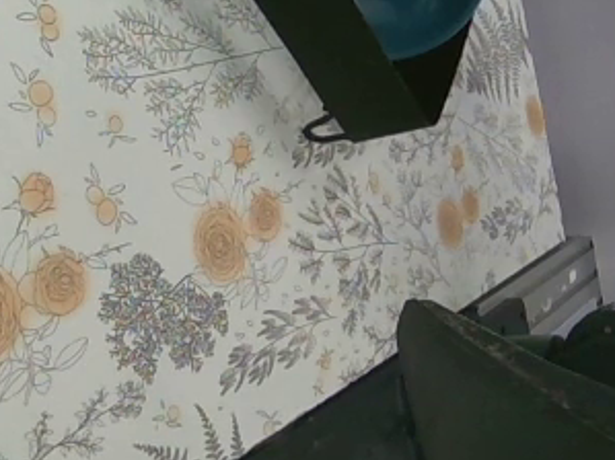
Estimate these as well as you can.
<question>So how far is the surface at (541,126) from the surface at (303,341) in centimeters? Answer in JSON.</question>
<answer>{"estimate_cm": 43.2}</answer>
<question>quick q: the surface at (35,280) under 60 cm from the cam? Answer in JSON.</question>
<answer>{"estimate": true}</answer>
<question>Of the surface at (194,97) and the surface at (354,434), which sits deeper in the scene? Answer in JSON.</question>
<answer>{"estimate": "surface at (354,434)"}</answer>
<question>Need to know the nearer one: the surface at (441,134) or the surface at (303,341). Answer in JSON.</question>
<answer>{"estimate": "surface at (303,341)"}</answer>
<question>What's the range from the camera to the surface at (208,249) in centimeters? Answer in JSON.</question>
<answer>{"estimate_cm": 41.1}</answer>
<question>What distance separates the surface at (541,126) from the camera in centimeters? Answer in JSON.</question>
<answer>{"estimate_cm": 80.3}</answer>
